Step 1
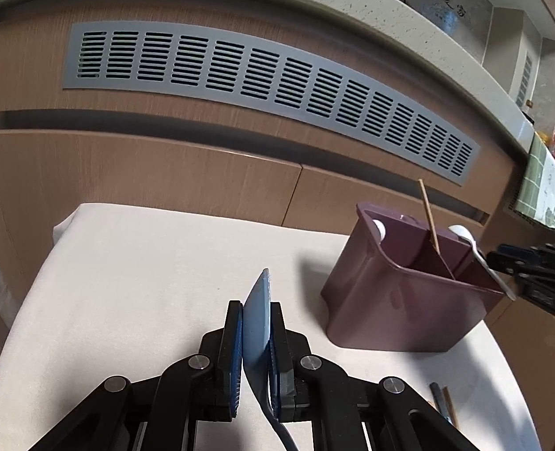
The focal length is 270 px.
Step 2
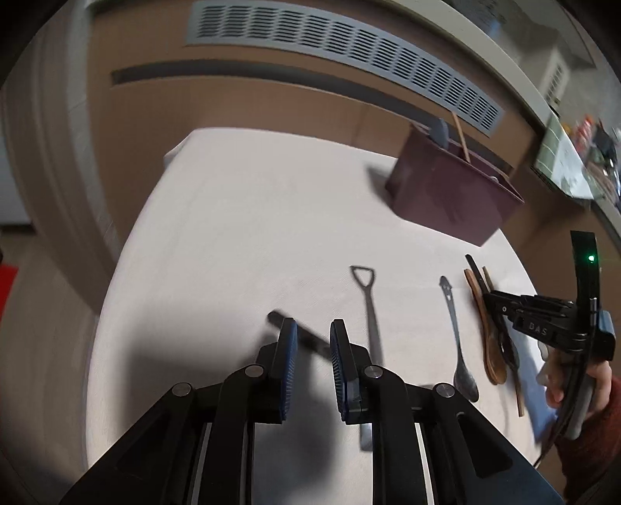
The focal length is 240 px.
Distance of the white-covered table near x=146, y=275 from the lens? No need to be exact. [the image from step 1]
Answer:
222 millimeters
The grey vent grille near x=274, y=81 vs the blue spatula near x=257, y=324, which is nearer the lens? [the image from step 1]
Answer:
The blue spatula
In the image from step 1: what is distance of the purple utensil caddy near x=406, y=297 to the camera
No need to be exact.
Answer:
174 millimeters
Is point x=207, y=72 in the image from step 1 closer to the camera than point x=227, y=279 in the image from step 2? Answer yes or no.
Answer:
No
